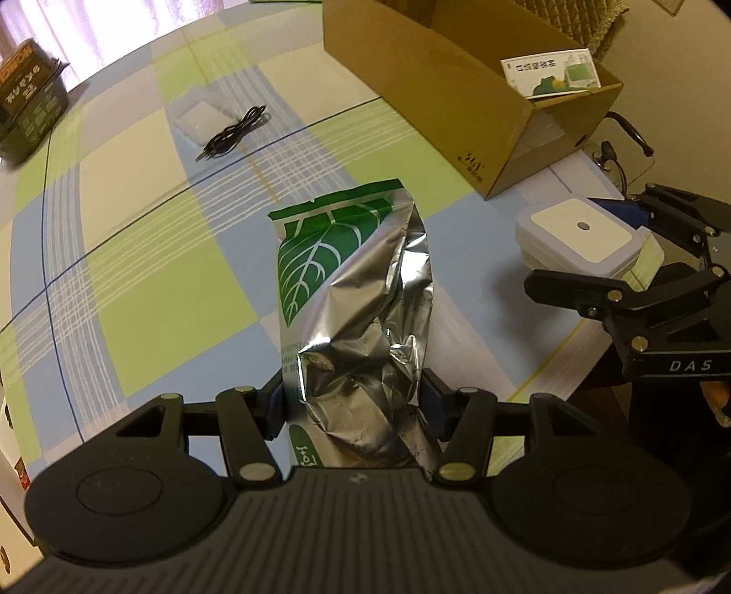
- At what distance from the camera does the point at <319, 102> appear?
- 37.0 centimetres.
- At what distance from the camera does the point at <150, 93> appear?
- 37.7 centimetres.
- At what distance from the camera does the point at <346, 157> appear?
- 33.9 centimetres.
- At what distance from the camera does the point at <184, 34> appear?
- 44.5 centimetres.
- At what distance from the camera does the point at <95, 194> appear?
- 31.3 centimetres.
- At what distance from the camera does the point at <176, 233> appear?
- 30.0 centimetres.
